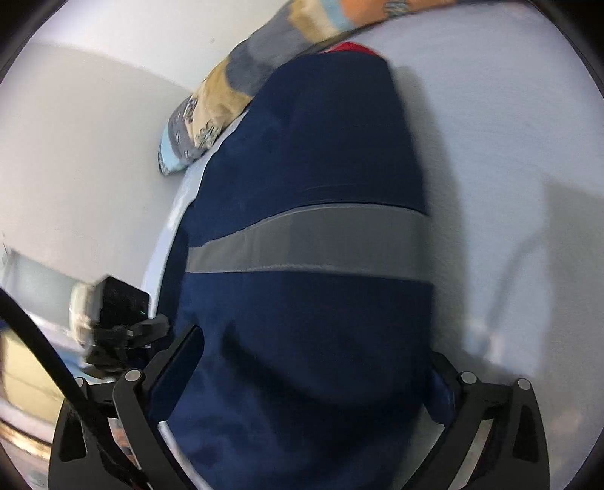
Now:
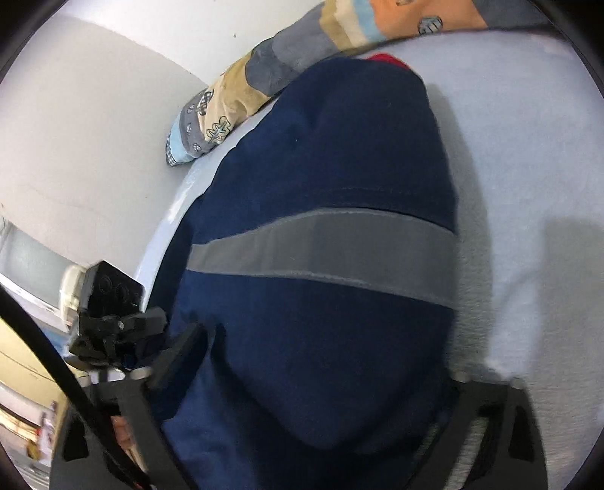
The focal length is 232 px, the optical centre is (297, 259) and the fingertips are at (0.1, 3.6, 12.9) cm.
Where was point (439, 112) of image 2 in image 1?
[409, 94]
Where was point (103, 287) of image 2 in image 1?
[112, 300]
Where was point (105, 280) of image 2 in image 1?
[112, 293]
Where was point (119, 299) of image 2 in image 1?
[127, 309]
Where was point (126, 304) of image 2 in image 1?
[134, 313]
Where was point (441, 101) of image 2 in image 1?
[412, 81]
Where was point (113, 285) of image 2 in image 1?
[120, 297]
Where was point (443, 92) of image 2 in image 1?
[414, 72]
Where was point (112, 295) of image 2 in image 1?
[120, 306]
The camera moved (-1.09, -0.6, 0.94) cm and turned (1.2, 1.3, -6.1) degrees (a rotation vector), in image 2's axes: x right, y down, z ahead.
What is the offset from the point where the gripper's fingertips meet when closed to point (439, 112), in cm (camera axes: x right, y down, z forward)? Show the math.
Match in image 1: (409, 94)
Lens distortion: too large to triangulate
Depth by eye ≈ 13.6 cm
Right of the camera ≈ 11.7 cm
Down from the camera ≈ -12.1 cm
From the fingertips = (right, down, depth) - fingertips = (11.7, -12.1, 13.6) - (0.1, 3.6, 12.9) = (11.6, -15.7, 0.7) cm
Would closing now pinch that exact spot? no
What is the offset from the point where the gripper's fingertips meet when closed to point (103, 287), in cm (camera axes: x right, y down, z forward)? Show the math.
Match in image 1: (112, 300)
Lens distortion: too large to triangulate
Depth by eye ≈ 17.8 cm
Right of the camera ≈ -20.3 cm
Down from the camera ≈ 2.9 cm
From the fingertips = (right, down, depth) - fingertips = (-20.3, 2.9, 17.8) - (0.1, 3.6, 12.9) = (-20.4, -0.7, 4.9) cm
Would closing now pinch that exact spot? no
